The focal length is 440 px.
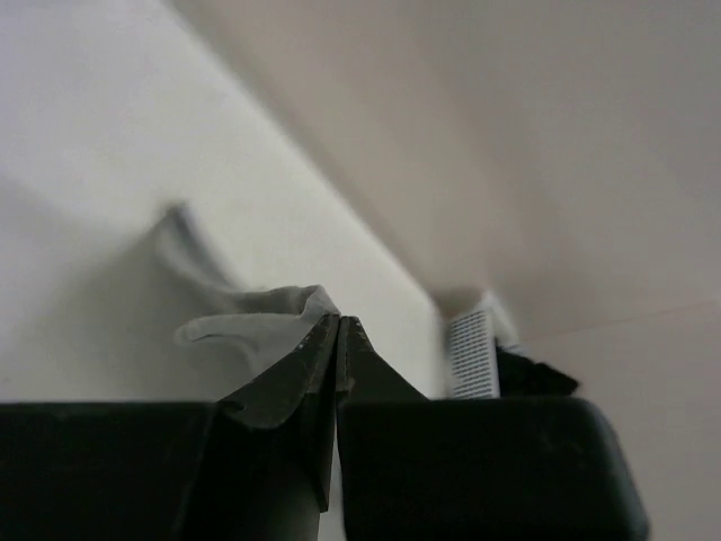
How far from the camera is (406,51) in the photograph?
536 millimetres

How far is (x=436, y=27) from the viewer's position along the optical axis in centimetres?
51.0

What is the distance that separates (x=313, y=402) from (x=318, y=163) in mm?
643

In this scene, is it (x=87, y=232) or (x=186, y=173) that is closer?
(x=87, y=232)

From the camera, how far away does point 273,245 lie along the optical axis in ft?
1.840

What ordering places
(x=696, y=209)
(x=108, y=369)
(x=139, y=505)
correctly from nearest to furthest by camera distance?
(x=139, y=505) → (x=108, y=369) → (x=696, y=209)

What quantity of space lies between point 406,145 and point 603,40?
267 mm

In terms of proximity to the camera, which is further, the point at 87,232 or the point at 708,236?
the point at 708,236

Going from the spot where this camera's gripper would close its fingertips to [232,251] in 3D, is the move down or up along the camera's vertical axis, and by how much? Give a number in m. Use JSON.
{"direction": "up", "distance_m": 0.045}

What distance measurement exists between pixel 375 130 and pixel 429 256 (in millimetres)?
293

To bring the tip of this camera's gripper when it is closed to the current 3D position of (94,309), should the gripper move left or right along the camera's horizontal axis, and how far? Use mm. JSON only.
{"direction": "left", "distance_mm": 200}

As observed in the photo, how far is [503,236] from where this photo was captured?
30.48 inches

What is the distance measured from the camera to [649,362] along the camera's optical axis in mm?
868

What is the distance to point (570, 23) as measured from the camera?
49.0 cm

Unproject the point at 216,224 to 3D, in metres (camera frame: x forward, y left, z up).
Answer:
(0.489, 0.151, 0.058)

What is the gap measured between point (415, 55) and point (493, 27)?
95 millimetres

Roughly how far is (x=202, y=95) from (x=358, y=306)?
370 mm

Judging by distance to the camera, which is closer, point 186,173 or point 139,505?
point 139,505

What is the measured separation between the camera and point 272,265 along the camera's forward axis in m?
0.547

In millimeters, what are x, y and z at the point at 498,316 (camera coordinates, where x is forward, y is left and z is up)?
(963, -321, -86)

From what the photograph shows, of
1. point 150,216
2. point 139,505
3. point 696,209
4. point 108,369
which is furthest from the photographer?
point 696,209

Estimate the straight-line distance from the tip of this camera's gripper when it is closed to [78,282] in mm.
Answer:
284

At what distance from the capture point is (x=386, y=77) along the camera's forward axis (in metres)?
0.565

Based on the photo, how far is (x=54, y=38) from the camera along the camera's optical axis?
1.272 ft

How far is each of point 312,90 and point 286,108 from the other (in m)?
0.049

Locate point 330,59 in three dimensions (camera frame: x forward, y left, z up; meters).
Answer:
(0.554, 0.027, 0.276)

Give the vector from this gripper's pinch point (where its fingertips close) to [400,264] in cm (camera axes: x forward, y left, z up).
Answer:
(71.2, -9.9, 4.1)
